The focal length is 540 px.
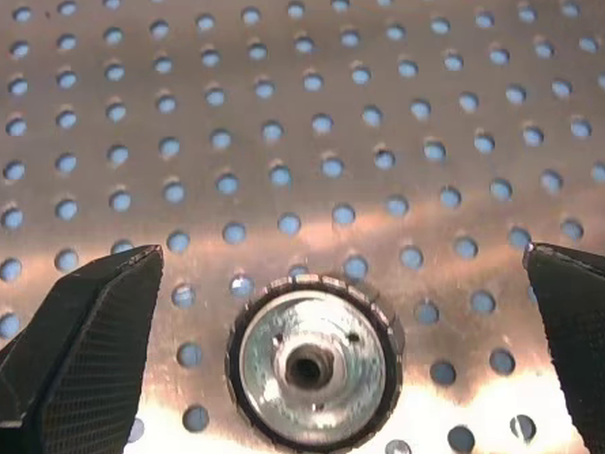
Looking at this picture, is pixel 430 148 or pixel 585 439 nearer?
pixel 585 439

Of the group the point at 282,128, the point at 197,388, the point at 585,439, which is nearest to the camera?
the point at 585,439

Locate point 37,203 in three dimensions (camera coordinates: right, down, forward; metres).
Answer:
(-0.092, -0.008, 0.182)

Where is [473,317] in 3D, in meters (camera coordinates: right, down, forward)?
(0.053, 0.028, 0.171)

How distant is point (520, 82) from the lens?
0.674 feet

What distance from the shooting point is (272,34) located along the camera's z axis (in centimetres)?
21.3

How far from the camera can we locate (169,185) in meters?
0.187

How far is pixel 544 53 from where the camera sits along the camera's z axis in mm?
211

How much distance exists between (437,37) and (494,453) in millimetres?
151

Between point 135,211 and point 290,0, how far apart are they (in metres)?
0.110

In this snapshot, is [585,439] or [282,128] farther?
[282,128]

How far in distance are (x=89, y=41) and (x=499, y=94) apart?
16.4cm

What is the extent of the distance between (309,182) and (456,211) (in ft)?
0.168

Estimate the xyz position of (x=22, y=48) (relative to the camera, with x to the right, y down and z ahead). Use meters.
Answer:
(-0.116, -0.074, 0.212)

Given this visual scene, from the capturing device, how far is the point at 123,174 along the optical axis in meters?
0.188

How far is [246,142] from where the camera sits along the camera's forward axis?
0.636 ft

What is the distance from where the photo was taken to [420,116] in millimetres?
199

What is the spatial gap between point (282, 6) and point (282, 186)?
8.4cm

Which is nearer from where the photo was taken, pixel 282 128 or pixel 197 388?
pixel 197 388

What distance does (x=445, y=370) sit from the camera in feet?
0.540

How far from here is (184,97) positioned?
0.201 metres

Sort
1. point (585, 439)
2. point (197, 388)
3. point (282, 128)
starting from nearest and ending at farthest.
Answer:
point (585, 439) → point (197, 388) → point (282, 128)

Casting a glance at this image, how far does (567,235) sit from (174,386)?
0.450 feet
